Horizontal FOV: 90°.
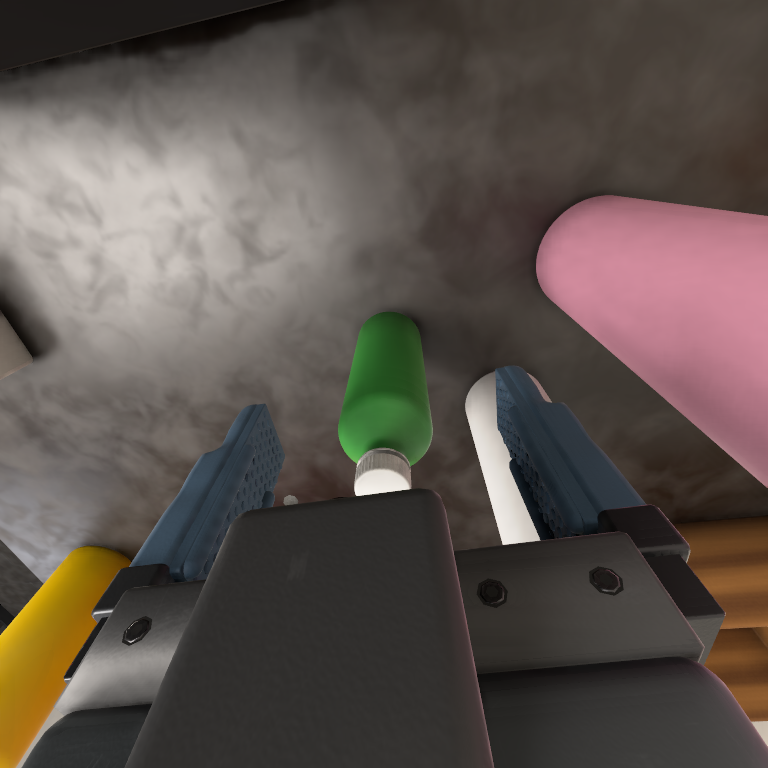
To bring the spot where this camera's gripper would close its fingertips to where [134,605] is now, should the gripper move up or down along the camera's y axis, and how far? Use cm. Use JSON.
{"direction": "down", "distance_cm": 2.8}

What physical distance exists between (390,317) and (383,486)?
0.145m

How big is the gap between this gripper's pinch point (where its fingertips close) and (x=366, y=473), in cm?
2.5

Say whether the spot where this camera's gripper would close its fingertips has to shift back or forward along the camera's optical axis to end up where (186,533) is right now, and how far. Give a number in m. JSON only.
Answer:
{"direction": "back", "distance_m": 0.059}

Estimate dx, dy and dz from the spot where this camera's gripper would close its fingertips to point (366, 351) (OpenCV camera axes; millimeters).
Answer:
(-10, -32, 73)

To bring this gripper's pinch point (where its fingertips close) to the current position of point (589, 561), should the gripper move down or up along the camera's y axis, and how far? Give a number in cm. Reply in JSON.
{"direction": "down", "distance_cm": 1.7}

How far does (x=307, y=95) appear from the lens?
0.224m

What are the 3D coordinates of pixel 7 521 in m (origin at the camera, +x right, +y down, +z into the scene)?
(-0.410, 0.150, 0.417)

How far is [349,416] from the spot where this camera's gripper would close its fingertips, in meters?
0.030

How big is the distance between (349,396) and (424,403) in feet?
0.125

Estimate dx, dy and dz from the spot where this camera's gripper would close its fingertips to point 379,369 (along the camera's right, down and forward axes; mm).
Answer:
(-2, -20, 45)

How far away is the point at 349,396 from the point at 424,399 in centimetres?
3.8

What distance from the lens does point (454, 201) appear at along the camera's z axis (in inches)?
9.81

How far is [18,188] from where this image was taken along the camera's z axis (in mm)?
253

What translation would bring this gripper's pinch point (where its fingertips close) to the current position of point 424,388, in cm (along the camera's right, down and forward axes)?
(2.2, -1.0, 5.1)

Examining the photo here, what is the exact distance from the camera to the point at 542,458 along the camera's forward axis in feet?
0.332

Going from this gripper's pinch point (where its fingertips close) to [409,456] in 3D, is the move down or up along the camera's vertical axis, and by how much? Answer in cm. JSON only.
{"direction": "down", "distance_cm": 2.2}

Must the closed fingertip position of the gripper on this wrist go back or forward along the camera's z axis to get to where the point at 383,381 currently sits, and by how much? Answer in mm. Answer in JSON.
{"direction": "forward", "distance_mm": 33}

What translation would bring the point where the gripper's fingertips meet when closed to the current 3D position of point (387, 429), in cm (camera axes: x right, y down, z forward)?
(0.2, 0.8, 1.8)

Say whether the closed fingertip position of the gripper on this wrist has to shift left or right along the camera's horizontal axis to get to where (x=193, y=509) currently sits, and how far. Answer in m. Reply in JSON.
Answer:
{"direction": "left", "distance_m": 0.052}
